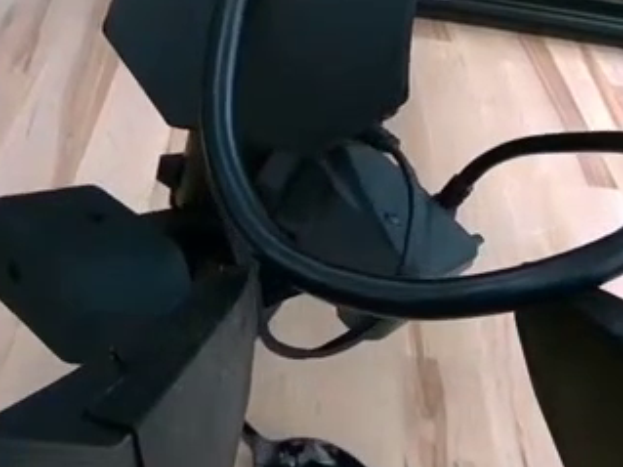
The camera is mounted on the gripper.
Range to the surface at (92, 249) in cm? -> ~17.9 centimeters
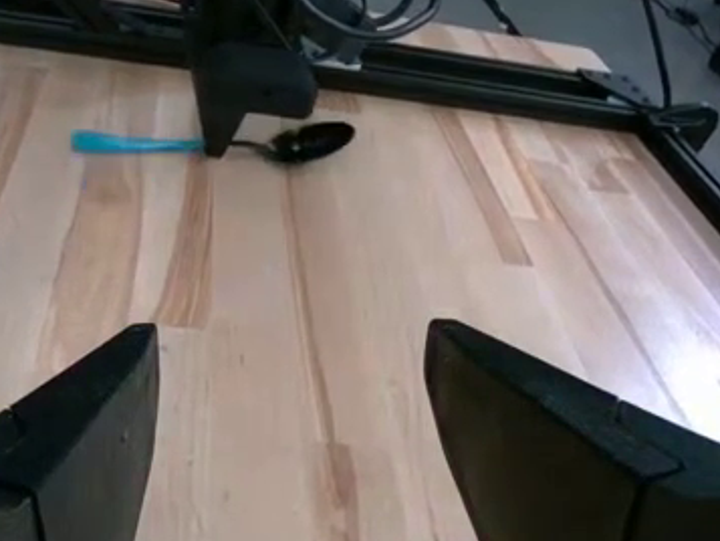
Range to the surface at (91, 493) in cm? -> ~6.9 centimeters
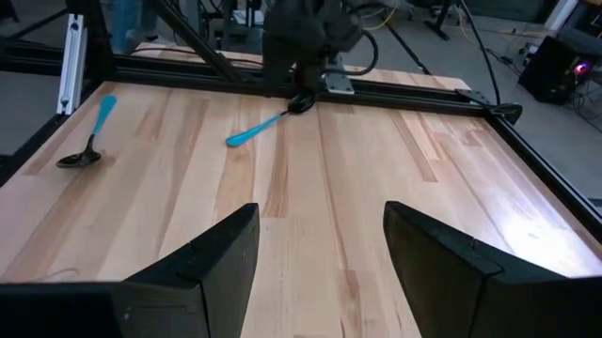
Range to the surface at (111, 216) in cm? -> ~32.5 centimeters
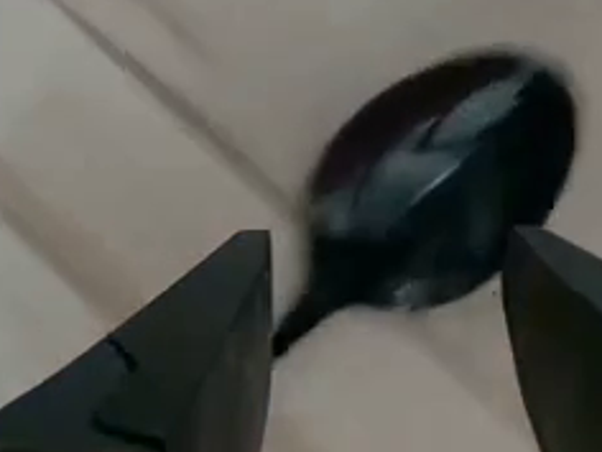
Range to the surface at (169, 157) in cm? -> ~18.3 centimeters
